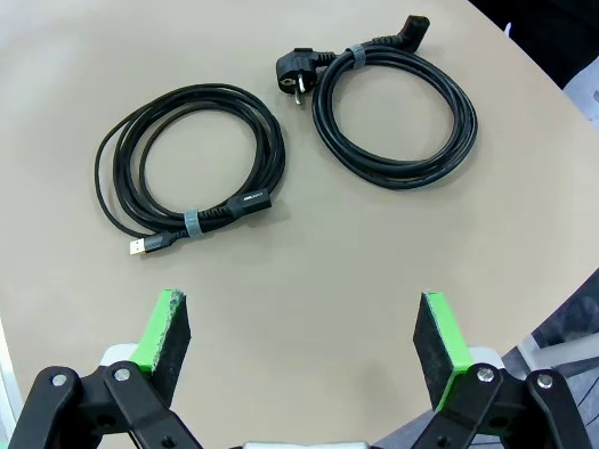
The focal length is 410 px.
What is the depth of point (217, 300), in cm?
29.8
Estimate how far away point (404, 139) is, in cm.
35.2
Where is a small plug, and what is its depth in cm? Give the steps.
Location: (249, 203)
Opposite edges: (226, 210), (269, 195)
Size in pixels = √((269 − 226)² + (210 − 195)²) = 46 px
Actual size ≈ 3.4 cm
Distance = focal length × actual size / size in pixels = 410 × 3.4 / 46 = 30.3 cm
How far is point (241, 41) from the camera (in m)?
0.422
